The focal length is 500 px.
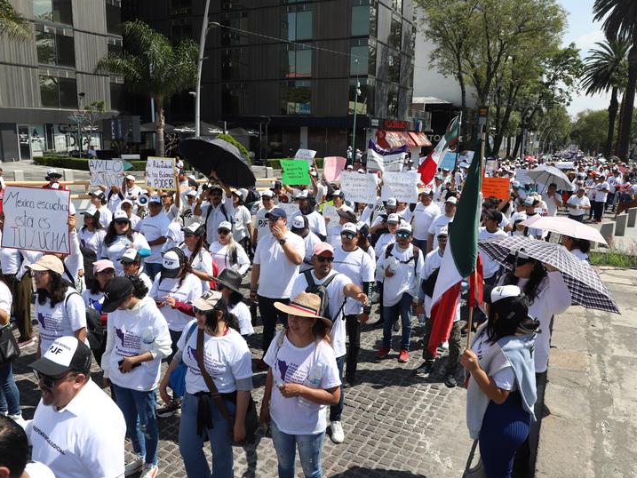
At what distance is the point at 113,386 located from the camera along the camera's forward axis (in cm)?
408

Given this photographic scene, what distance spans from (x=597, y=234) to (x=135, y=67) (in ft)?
106

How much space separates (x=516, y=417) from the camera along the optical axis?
341cm

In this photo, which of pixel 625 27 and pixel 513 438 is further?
pixel 625 27

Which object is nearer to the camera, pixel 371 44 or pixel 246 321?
pixel 246 321

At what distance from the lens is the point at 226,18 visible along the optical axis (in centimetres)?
4594

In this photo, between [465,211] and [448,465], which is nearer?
[465,211]

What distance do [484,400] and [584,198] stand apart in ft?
41.8

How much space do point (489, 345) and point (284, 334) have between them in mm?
1406

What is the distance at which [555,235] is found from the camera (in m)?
14.9

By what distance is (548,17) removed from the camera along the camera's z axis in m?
36.8

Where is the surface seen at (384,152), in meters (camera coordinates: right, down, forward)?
(2.66, -3.51, 20.21)

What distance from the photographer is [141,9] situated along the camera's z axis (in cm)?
5094

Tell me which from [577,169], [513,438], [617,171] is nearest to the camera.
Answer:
[513,438]

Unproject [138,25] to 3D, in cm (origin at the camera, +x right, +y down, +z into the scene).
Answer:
(-1137, -1346, 3134)

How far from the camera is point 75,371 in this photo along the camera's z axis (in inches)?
104

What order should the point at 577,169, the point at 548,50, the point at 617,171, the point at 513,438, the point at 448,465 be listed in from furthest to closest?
the point at 548,50 → the point at 577,169 → the point at 617,171 → the point at 448,465 → the point at 513,438

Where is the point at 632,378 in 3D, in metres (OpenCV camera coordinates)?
(3.93, 1.75, 6.28)

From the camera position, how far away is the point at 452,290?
3.90 metres

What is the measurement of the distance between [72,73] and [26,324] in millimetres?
38263

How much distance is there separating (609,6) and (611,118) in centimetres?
1466

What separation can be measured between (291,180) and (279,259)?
19.8 feet

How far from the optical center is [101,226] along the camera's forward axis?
27.3 feet
